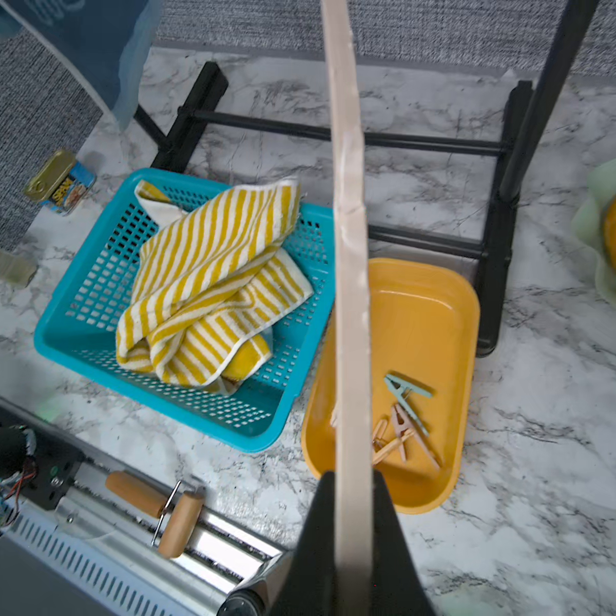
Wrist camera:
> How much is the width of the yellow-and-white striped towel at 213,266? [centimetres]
My estimate is 22.4 centimetres.
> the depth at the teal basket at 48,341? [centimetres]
Estimated at 42.7 centimetres.
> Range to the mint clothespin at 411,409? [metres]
About 0.409 metres from the camera.
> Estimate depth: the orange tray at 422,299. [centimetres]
I'd estimate 45.8 centimetres.
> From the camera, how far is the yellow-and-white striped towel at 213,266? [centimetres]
39.5 centimetres, roughly.
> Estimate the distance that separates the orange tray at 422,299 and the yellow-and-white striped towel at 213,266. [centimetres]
Looks like 26.2 centimetres.
